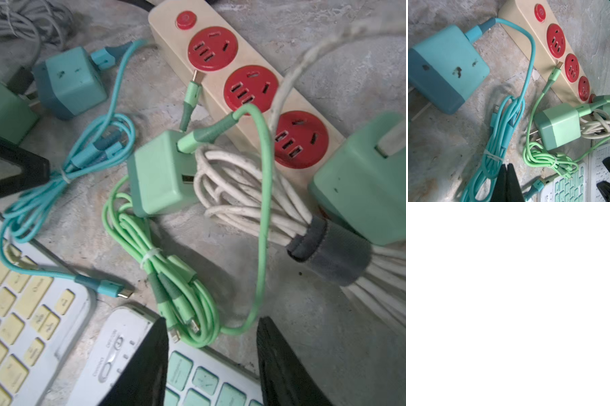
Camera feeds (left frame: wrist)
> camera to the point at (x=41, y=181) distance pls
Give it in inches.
The point at (x=41, y=181) sits about 5.9 inches away.
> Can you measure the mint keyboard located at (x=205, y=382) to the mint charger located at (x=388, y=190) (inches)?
About 5.2 inches apart.
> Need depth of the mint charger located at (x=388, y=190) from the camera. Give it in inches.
Around 3.1 inches.
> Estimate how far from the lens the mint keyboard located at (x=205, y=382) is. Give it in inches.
Roughly 5.3 inches from the viewpoint.
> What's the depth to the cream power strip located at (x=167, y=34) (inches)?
Roughly 7.0 inches.
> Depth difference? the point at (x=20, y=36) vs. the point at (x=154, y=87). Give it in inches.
It's 1.4 inches farther away.
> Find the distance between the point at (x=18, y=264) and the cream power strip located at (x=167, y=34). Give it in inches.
It comes to 7.7 inches.
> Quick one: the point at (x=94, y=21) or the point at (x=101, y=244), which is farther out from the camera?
That would be the point at (x=94, y=21).
